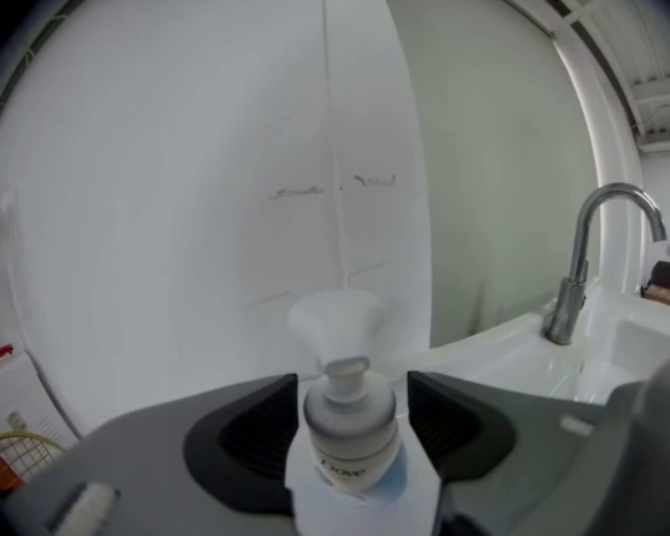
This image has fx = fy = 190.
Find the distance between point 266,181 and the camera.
About 6.3 inches

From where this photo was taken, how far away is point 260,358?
About 7.0 inches

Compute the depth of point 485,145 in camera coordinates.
About 12.8 inches

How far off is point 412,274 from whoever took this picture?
About 7.2 inches

